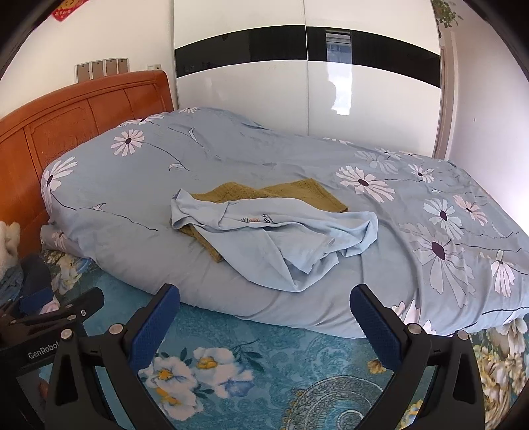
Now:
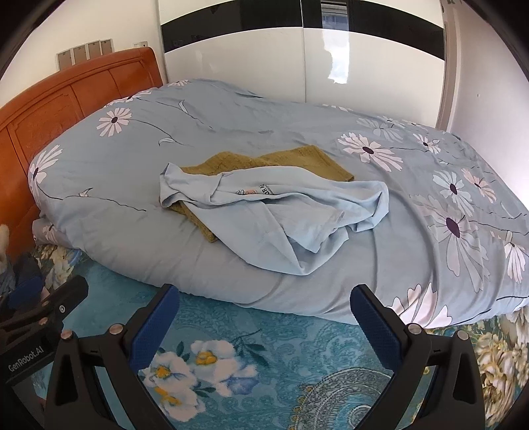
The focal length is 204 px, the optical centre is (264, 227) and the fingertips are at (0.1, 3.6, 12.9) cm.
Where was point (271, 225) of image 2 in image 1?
[270, 248]
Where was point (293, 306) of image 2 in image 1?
[287, 319]
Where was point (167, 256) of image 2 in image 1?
[176, 271]
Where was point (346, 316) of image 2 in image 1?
[336, 328]
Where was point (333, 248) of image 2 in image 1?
[324, 270]
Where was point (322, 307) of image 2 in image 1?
[313, 320]
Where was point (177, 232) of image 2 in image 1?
[186, 251]
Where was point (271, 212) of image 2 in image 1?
[271, 238]
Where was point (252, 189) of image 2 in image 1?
[255, 217]
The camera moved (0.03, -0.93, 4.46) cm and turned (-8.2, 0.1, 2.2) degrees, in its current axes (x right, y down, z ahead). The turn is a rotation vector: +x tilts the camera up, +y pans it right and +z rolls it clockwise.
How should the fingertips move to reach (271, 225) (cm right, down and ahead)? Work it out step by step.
In image 1: (270, 248)
Lens distortion: small
Without the rotation = (270, 248) rotated by (8.2, -0.1, -2.2) degrees = (270, 218)
Shift in y = 218 - 225 = -7 px, too small to triangulate
Depth by eye ≈ 27.3 cm
Right of the camera = (x - centre x) · depth / focal length = (271 - 264) · 27.3 / 204 = 0.9 cm
Down from the camera = (y - centre y) · depth / focal length = (225 - 227) · 27.3 / 204 = -0.3 cm
Offset = (right, down, depth) - fingertips = (0.9, -0.3, 27.3) - (0.1, 3.6, 12.9) = (0.8, -3.9, 14.4) cm
Would closing now pinch that exact spot? no
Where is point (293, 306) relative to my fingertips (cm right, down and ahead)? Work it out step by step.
In image 1: (287, 319)
Lens distortion: too large to triangulate
Depth by eye ≈ 24.8 cm
Right of the camera ≈ 3.7 cm
Down from the camera ≈ 10.1 cm
Offset = (right, down, depth) - fingertips = (3.7, 10.1, 24.8) - (0.1, 3.6, 12.9) = (3.6, 6.5, 11.9) cm
Would closing now pinch that exact spot? no
